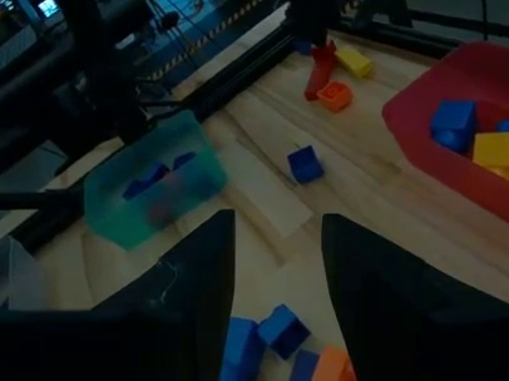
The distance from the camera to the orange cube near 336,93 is 523 millimetres.
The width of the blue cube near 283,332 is 34 millimetres.
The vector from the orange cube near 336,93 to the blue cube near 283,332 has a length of 312 millimetres.
